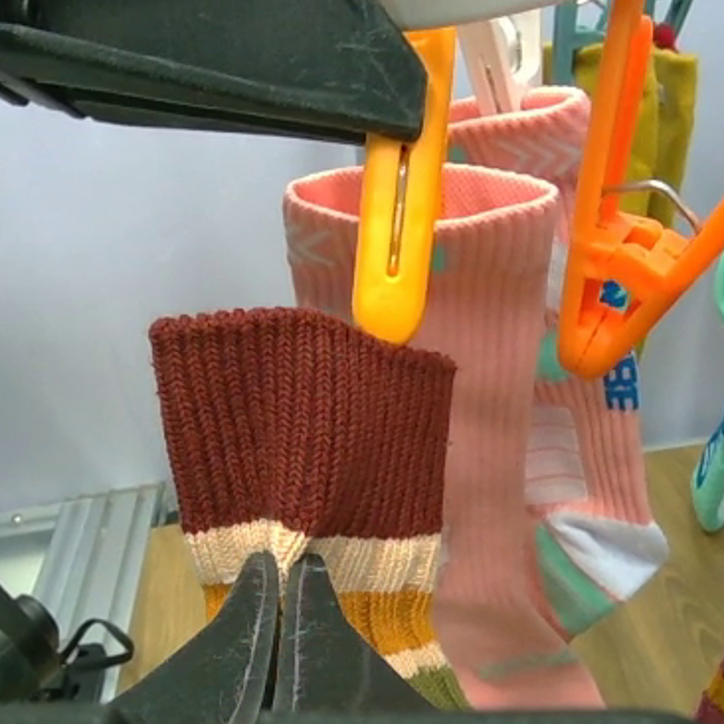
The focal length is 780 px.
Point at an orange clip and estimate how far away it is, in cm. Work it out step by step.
Location: (400, 206)
Edges: (364, 180), (439, 187)
Span in pixels = sqrt((439 - 364)^2 + (187 - 180)^2) = 75 px
Real span ≈ 1.5 cm
Depth = focal length * real span / span in pixels = 780 * 1.5 / 75 = 15.6 cm
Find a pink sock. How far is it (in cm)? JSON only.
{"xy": [598, 539], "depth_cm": 31.0}
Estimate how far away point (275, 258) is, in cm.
59.0
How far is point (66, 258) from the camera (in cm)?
58.1
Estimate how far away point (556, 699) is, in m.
0.366
